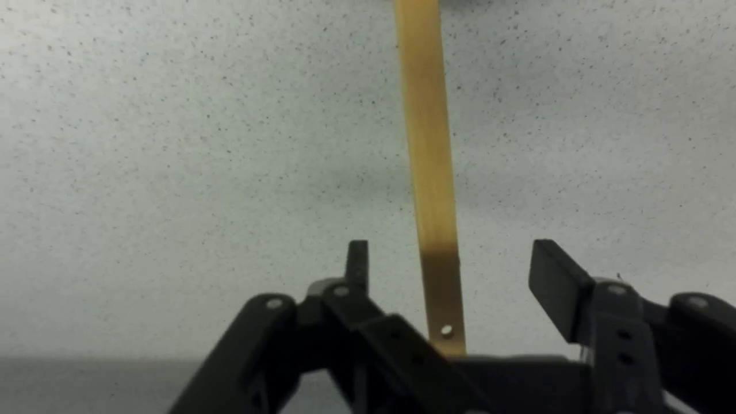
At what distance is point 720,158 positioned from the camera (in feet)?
1.04

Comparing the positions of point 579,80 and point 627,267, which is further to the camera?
point 627,267

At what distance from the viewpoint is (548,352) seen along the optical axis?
48.3cm

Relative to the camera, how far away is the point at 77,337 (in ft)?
1.37

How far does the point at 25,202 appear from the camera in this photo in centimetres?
31.1

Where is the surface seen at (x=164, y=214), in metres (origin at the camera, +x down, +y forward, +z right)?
(0.005, 0.325, -0.157)

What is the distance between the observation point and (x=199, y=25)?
24.0 cm

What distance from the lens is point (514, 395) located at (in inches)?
3.36

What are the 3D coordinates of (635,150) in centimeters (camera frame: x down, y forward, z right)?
(-4.2, 30.8, 19.4)

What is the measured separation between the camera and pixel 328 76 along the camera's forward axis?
0.860 feet

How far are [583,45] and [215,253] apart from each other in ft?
1.01

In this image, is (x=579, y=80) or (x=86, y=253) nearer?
(x=579, y=80)

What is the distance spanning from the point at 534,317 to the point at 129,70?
415 mm

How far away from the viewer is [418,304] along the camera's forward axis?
16.29 inches

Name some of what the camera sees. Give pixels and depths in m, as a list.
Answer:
- spatula handle [430, 144]: 0.140 m

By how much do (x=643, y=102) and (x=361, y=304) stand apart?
26.7 cm

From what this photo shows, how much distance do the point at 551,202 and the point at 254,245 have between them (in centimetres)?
24.4

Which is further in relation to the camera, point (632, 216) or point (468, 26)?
point (632, 216)
